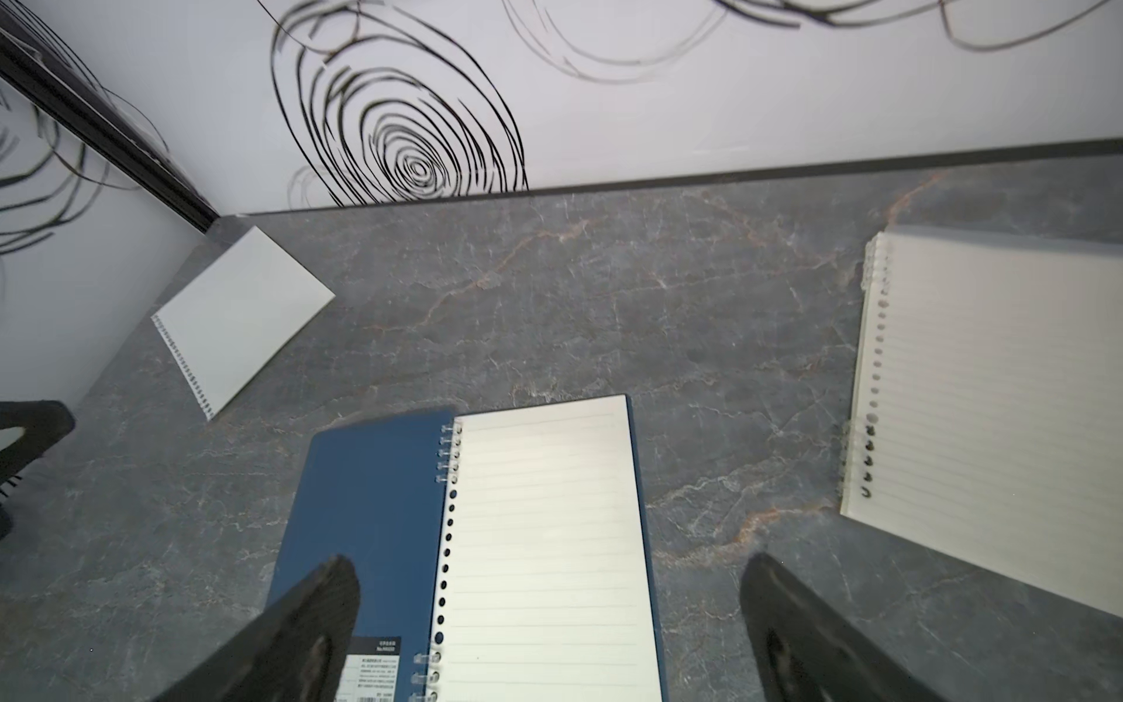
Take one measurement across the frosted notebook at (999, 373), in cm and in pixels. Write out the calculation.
True size ≈ 21.6 cm
Endpoints: (980, 566), (1013, 236)
Size in the image = √((1013 - 980)² + (566 - 236)²) = 332 px
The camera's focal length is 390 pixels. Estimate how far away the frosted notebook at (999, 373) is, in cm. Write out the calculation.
Depth = focal length · true size / size in the image = 390 · 21.6 / 332 = 25.4 cm
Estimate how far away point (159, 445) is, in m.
0.419
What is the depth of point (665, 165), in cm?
42.4
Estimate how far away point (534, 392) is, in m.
0.329
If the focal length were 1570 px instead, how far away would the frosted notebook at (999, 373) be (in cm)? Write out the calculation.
Depth = focal length · true size / size in the image = 1570 · 21.6 / 332 = 102.1 cm
